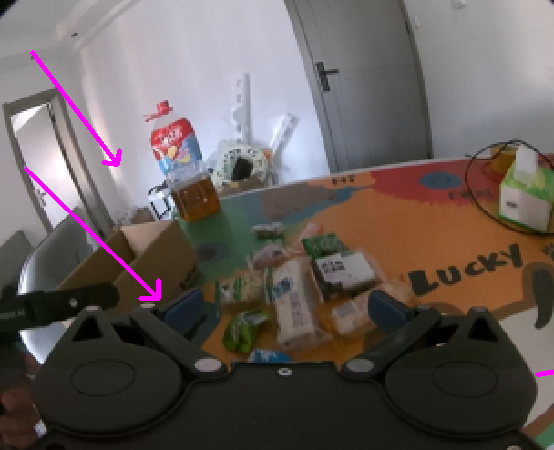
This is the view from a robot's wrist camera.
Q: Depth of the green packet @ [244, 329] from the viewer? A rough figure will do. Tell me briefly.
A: Depth: 0.25 metres.
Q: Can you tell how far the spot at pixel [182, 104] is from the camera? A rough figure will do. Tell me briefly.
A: 1.86 metres or so.
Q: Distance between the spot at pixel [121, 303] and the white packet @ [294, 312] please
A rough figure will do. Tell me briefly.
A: My estimate is 0.19 metres.
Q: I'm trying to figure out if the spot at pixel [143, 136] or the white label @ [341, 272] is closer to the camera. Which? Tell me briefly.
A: The white label @ [341, 272], I think.
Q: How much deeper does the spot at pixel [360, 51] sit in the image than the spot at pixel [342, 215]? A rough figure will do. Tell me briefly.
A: Around 1.04 metres, I think.
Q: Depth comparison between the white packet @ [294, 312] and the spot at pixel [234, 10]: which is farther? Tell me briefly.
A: Looks like the spot at pixel [234, 10].
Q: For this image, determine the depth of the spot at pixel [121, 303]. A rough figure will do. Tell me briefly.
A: The camera is 0.24 metres from the spot at pixel [121, 303].
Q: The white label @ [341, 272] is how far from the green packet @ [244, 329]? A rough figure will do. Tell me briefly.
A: That's roughly 0.12 metres.
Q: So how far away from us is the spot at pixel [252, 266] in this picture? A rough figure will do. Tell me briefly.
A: About 0.36 metres from the camera.
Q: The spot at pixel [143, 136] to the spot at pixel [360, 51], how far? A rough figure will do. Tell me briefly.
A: Best guess: 2.00 metres.
